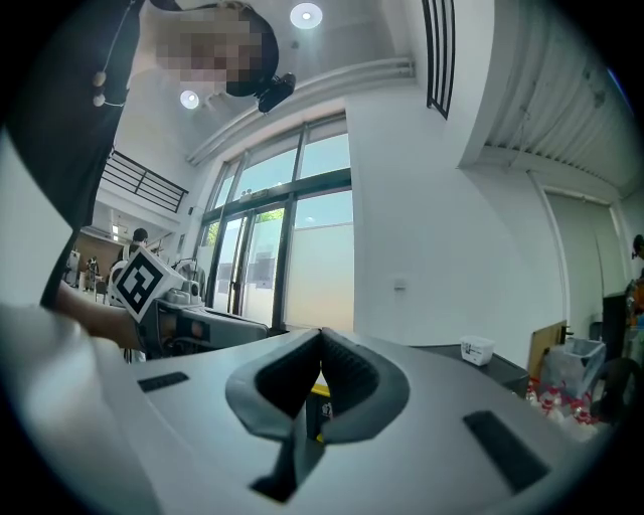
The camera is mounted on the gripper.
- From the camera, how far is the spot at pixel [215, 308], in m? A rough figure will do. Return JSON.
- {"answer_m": 2.15}
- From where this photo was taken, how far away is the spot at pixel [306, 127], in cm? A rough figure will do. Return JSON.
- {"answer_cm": 245}
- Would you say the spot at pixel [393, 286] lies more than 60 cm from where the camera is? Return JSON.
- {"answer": true}
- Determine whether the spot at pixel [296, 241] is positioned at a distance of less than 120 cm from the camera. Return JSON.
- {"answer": false}
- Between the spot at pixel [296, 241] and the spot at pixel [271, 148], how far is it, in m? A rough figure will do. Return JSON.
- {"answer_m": 2.29}
